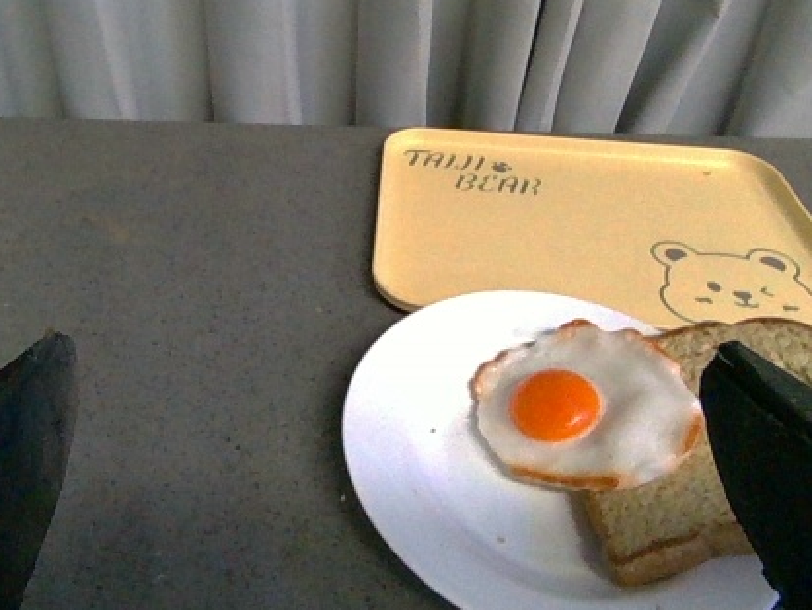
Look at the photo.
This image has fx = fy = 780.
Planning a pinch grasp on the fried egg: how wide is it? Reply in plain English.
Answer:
The physical width of the fried egg comes out to 0.095 meters.
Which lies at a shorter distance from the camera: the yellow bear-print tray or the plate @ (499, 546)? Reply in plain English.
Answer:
Between the yellow bear-print tray and the plate @ (499, 546), the one more in the foreground is the plate.
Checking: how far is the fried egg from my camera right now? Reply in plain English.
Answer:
From the viewpoint of this photo, the fried egg is 0.360 meters away.
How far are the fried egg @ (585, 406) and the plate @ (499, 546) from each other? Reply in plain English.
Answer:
Straight-line distance, the fried egg @ (585, 406) to the plate @ (499, 546): 0.075 meters.
